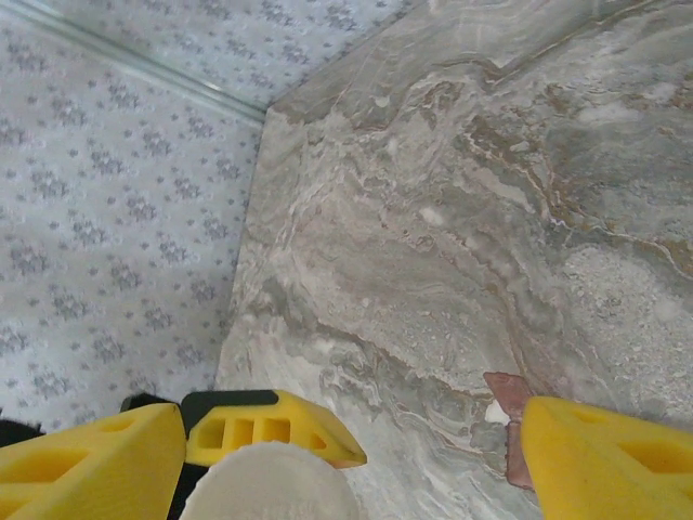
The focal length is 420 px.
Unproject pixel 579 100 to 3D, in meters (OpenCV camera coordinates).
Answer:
(0.167, -0.115, 0.301)

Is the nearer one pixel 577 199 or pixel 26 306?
pixel 577 199

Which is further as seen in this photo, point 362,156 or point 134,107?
point 134,107

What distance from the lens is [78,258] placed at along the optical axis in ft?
2.12

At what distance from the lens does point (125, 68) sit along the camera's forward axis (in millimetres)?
687

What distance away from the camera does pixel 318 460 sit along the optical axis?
0.342ft

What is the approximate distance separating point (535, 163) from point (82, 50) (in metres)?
0.70

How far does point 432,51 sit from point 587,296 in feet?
1.00

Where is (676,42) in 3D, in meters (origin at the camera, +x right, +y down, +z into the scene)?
(0.203, -0.135, 0.260)

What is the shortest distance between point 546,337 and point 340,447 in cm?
19.7

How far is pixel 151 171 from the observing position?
712 mm

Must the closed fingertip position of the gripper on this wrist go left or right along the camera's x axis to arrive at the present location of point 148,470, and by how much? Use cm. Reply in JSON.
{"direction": "left", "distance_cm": 3.9}

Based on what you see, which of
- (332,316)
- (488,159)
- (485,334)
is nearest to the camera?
(485,334)

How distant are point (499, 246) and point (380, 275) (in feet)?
0.45

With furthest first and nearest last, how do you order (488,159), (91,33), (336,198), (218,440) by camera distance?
(91,33)
(336,198)
(488,159)
(218,440)

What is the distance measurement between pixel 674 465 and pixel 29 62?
2.679 feet

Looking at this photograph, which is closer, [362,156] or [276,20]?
[362,156]

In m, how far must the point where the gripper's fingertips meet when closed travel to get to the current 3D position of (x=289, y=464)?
0.02

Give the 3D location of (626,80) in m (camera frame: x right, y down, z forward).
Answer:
(0.185, -0.119, 0.278)

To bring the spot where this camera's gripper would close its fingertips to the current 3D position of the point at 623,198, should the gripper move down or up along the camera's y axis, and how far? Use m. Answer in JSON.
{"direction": "up", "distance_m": 0.074}

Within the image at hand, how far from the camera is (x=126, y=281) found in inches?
26.96

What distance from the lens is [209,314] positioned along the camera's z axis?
76.5 centimetres

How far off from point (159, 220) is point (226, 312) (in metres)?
0.20

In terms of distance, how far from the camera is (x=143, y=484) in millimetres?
78

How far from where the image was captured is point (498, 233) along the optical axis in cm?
33.2

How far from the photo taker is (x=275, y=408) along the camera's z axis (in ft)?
0.51

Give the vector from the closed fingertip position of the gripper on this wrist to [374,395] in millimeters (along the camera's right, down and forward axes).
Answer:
(24, 94, 311)
